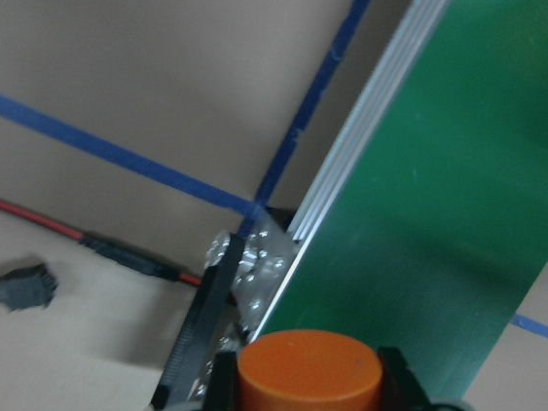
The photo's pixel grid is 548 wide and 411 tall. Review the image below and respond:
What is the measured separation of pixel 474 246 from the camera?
0.249 meters

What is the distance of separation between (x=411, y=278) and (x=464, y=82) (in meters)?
0.102

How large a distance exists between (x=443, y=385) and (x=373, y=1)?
0.761 feet

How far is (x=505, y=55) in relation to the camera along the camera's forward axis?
0.222 meters

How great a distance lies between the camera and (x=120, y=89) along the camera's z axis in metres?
0.240

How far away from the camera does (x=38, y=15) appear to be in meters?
0.219

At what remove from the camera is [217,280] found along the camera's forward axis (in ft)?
0.776

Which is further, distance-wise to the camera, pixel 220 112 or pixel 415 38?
pixel 220 112

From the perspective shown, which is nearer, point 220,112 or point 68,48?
point 68,48

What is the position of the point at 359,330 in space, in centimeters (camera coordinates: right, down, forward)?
(4.6, 6.7, 24.1)

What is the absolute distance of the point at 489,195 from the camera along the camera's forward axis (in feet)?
0.794

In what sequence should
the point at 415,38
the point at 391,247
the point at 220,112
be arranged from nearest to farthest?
the point at 415,38 < the point at 391,247 < the point at 220,112

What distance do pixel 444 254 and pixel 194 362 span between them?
0.474 feet

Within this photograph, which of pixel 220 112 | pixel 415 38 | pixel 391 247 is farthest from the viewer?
pixel 220 112

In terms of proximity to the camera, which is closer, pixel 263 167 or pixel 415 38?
pixel 415 38

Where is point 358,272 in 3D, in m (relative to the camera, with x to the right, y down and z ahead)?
(0.043, 0.034, 0.230)

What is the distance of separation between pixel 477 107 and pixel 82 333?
25.4 centimetres

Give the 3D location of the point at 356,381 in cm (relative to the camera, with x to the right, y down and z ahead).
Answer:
(2.4, 5.0, 12.8)

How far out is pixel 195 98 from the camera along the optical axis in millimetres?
253

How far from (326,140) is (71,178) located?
149 mm

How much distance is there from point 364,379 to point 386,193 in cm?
11.2

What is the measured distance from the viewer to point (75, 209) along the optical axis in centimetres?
24.9

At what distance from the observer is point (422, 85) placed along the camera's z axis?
0.212m
